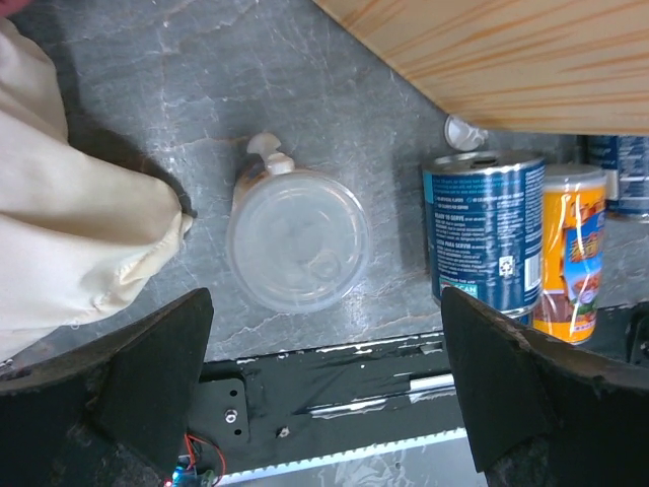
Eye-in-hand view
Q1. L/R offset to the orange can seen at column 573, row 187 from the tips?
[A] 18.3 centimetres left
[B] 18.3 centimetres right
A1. [B]

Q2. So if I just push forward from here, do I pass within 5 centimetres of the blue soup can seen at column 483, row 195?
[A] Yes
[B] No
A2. [B]

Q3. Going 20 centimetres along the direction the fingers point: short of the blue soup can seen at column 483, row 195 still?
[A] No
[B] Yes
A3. [A]

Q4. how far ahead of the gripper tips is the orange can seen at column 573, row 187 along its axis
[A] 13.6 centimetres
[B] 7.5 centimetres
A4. [A]

